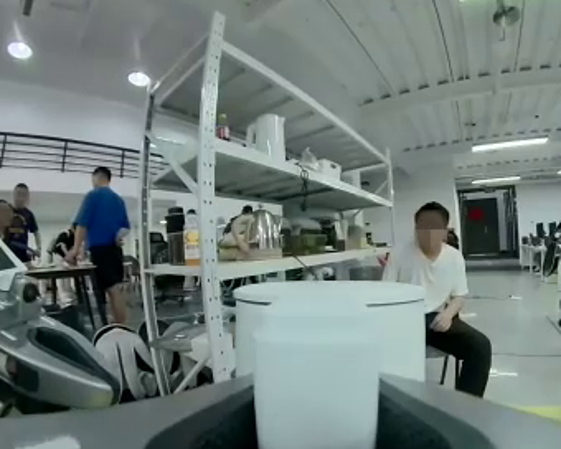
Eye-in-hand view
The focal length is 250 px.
Which of these is closer to the viewer: the surface at [555, 177] or the surface at [505, 116]? Answer: the surface at [505, 116]
Which of these is closer to the viewer: the surface at [223, 264] or the surface at [296, 406]? Answer: the surface at [296, 406]
Which of these is closer to the viewer: the surface at [518, 108] or the surface at [273, 154]? Answer: the surface at [273, 154]
What is the distance between the surface at [505, 116] and the surface at [273, 154], measured point to point? Use millimeters. Answer: 3916 mm
